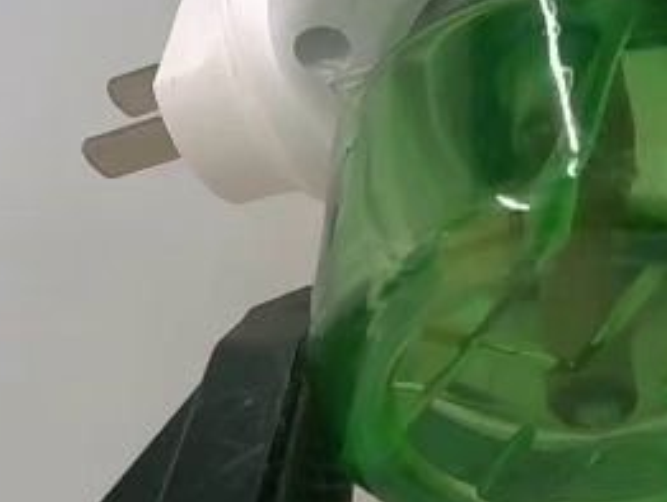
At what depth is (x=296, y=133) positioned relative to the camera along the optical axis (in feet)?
0.355

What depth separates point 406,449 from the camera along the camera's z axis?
75mm

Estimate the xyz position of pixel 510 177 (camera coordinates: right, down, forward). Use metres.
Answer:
(0.013, -0.005, 0.072)

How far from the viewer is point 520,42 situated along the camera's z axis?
0.261 feet

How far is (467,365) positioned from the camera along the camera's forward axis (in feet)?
0.232

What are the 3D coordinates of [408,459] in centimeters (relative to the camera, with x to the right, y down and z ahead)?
(0.6, 1.6, 7.6)

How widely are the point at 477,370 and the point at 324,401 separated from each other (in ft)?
0.040

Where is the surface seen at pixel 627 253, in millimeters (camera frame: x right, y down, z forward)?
(21, 0, 69)

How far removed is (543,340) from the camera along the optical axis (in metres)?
0.071

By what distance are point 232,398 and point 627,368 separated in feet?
0.093

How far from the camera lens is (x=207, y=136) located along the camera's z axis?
11.3cm

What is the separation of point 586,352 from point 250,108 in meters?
0.053

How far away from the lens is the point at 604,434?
2.88 inches

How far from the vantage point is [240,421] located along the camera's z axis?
2.85 inches

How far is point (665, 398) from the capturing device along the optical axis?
7.0 cm
